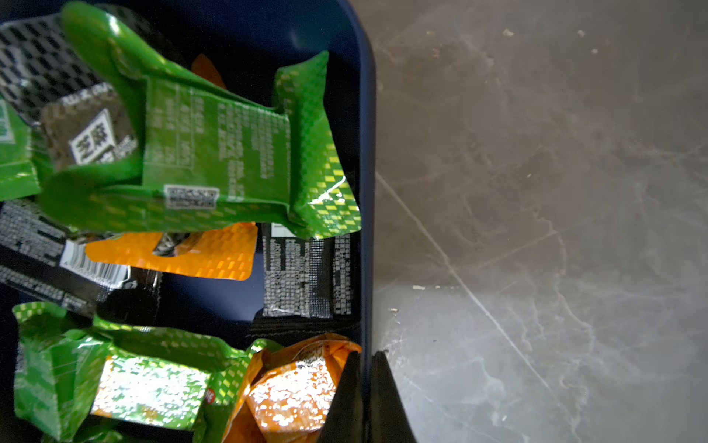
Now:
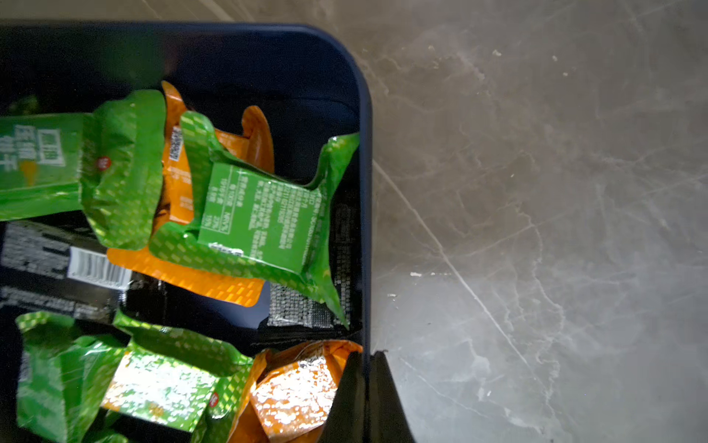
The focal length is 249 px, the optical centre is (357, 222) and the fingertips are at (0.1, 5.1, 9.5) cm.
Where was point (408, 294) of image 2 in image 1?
[411, 308]
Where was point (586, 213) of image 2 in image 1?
[622, 217]
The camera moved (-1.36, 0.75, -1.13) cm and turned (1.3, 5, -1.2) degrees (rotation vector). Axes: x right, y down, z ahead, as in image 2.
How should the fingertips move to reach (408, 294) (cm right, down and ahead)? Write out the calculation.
Same point in image 1: (411, 308)
Lens distortion: small
With the camera's turn undone = (411, 308) rotated by (-1.3, -5, 1.2) degrees = (387, 314)
Shift in x = 387 - 408 = -21 px
Pixels from centre = 387 - 357 = 30 px
Depth = (focal length · move right - pixels from centre · move ahead) / shift = (249 · (-1.36) - 30 · (-1.13)) / (-21) = (-338.64 - (-33.9)) / (-21) = -304.74 / (-21) = 14.5 cm
Right of the camera ≈ 3.0 cm
Down from the camera ≈ 3.9 cm
Offset = (right, down, depth) - fingertips = (3.0, 3.9, 14.5) - (0.1, 5.1, 9.5) = (2.9, -1.2, 5.0) cm
Between the fingers? no
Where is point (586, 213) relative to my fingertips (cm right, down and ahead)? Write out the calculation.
Same point in image 1: (622, 217)
Lens distortion: small
With the camera's turn undone = (622, 217) rotated by (-1.3, -5, 1.2) degrees = (579, 228)
Shift in y = 228 - 213 = 15 px
Pixels from centre = 228 - 222 = 6 px
Depth = (focal length · move down - pixels from centre · move ahead) / shift = (249 · 0.75 - 6 · (-1.13)) / 15 = (186.75 - (-6.78)) / 15 = 193.53 / 15 = 12.9 cm
Right of the camera = (x - centre x) · depth / focal length = (586 - 357) · 12.9 / 249 = 11.9 cm
Down from the camera = (y - centre y) · depth / focal length = (213 - 222) · 12.9 / 249 = -0.5 cm
Offset = (right, down, depth) - fingertips = (11.9, -0.5, 12.9) - (0.1, 5.1, 9.5) = (11.8, -5.6, 3.4) cm
Between the fingers? no
